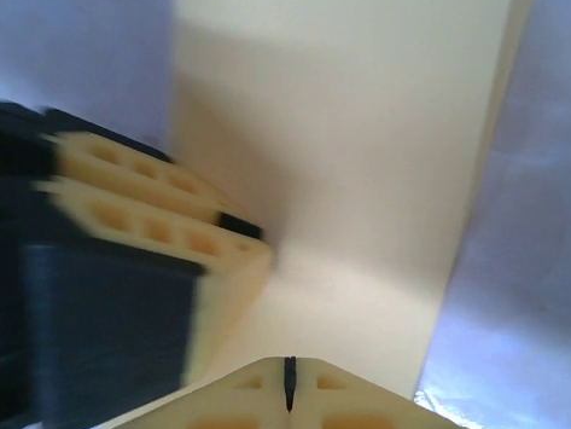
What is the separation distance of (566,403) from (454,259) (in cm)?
4.2

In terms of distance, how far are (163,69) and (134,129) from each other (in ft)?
0.081

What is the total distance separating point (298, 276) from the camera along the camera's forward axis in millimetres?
144

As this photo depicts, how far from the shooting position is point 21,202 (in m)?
0.093

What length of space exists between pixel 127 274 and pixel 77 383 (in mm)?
30

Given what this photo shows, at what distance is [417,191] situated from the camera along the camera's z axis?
125 mm

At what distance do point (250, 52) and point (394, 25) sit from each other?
1.77 inches

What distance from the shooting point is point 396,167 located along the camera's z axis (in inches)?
5.01

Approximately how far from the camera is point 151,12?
16.3 centimetres

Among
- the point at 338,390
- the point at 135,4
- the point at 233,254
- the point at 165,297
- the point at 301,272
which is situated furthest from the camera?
the point at 135,4

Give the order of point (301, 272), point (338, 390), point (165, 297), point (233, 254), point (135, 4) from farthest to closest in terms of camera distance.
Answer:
point (135, 4), point (301, 272), point (233, 254), point (165, 297), point (338, 390)

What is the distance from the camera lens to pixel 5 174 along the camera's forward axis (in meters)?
0.112

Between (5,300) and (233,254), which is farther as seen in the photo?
(233,254)

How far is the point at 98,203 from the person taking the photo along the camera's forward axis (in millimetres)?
104

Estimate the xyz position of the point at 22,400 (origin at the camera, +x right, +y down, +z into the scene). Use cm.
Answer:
(-6.1, 4.3, 11.0)

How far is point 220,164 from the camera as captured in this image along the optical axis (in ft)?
0.507

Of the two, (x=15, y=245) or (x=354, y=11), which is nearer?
(x=15, y=245)

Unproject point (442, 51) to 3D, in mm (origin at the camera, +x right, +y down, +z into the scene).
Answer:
(40, -41, 119)

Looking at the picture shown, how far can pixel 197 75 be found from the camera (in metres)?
0.156

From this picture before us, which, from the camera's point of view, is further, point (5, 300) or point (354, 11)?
point (354, 11)

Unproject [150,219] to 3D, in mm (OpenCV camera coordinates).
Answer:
(-32, 1, 111)

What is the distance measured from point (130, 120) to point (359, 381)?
0.426 ft

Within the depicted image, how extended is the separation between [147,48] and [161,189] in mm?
65
